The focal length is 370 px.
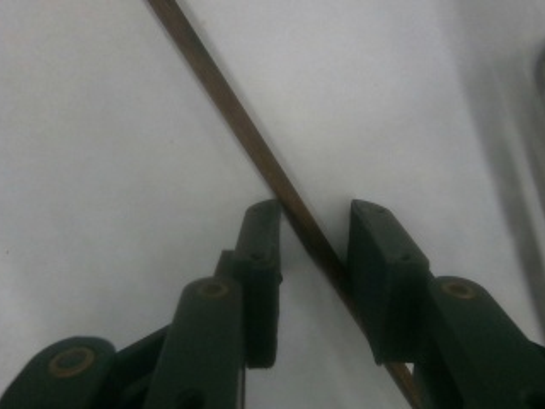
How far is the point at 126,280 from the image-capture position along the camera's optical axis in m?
0.112

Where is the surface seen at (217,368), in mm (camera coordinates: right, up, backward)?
(-8, -23, -51)

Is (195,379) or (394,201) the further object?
(394,201)

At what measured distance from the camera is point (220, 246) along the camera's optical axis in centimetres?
11.0

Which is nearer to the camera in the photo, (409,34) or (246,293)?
(246,293)

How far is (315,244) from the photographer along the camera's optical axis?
110 millimetres

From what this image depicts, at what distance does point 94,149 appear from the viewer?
10.7cm

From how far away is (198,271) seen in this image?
0.112m

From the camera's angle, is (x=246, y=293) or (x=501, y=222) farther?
(x=501, y=222)

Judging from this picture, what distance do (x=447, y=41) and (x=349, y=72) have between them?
0.096 ft

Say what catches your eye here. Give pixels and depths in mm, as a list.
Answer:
- brown chopstick (263, 162): 107 mm

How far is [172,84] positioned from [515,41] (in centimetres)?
9.9

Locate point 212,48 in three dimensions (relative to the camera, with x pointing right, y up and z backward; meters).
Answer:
(-0.017, 0.044, -0.104)

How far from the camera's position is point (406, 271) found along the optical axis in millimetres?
68

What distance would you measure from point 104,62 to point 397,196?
0.092m

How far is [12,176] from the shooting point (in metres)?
0.108

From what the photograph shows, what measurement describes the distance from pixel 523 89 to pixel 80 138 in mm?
129

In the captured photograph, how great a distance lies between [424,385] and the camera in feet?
0.221
